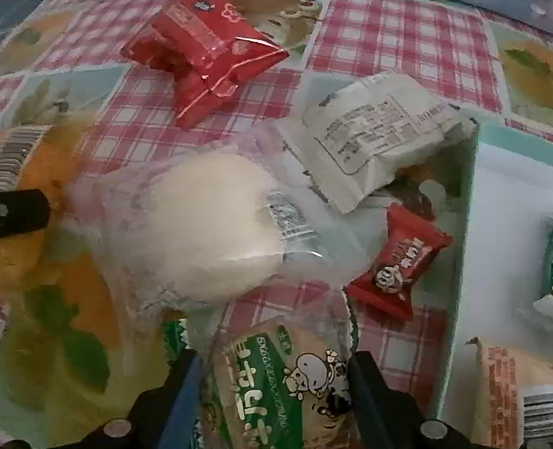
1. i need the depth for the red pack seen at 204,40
Roughly 17.0 cm from the viewpoint.
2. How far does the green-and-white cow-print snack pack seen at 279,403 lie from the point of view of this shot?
Depth: 10.8 cm.
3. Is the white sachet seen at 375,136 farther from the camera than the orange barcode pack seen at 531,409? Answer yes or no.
yes
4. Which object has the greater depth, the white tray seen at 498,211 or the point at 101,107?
Looks like the point at 101,107.
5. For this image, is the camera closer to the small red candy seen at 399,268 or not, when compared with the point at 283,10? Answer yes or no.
yes
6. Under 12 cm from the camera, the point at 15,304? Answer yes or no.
no
